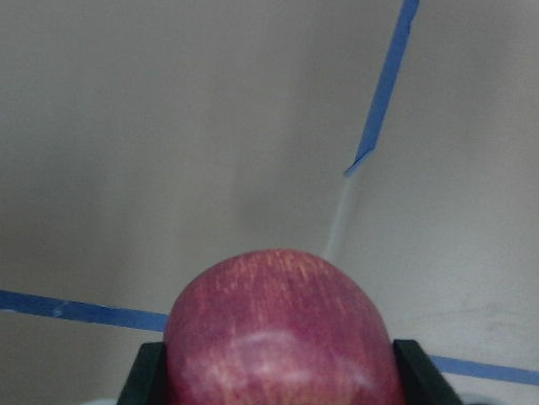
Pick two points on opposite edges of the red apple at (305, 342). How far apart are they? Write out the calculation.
True size ~ 6.4 cm
Edges: (166, 342), (390, 342)
Apparent size = 390 - 166 = 224 px
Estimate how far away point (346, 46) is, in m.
0.261
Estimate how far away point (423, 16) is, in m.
0.268
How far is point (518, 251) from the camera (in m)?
0.306
